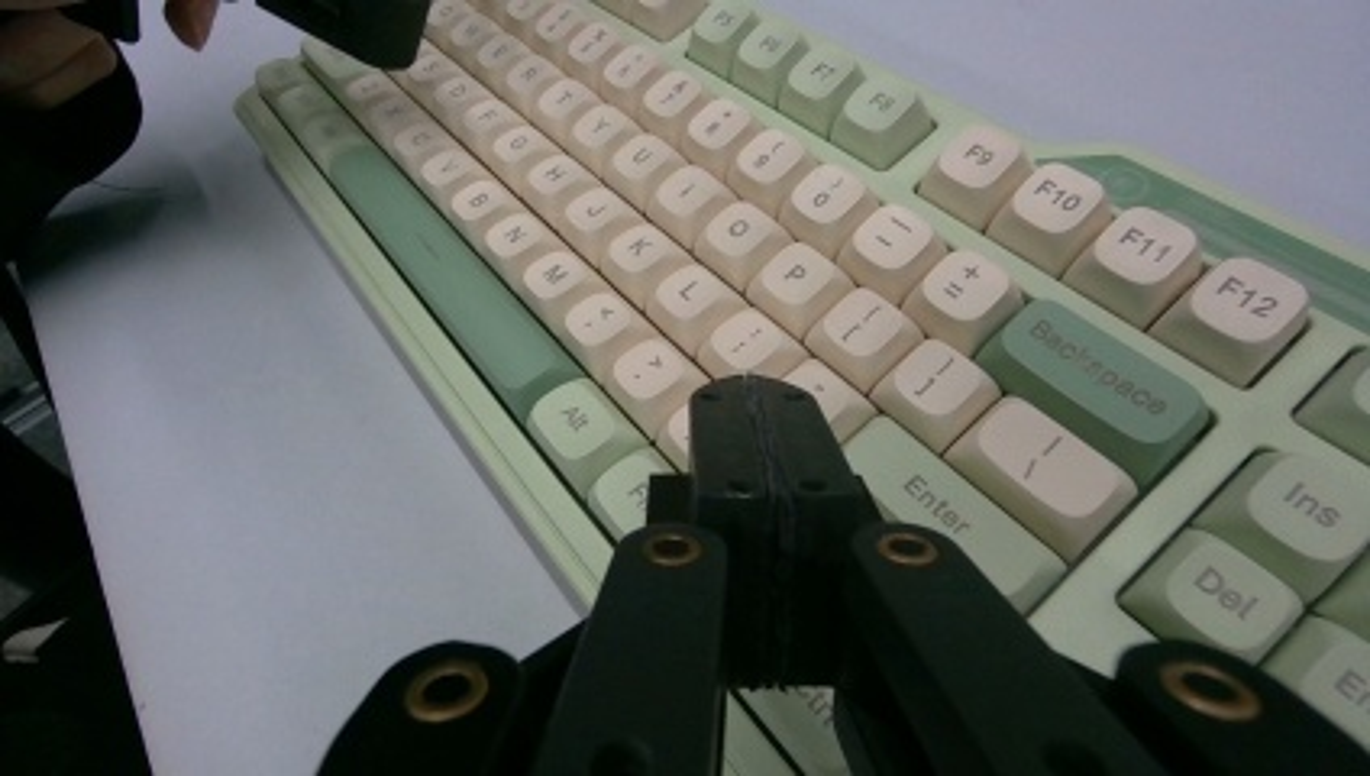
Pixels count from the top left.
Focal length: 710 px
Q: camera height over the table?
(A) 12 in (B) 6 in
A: B
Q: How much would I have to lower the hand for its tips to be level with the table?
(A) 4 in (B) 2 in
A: B
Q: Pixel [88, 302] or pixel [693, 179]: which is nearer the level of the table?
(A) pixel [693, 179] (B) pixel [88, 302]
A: B
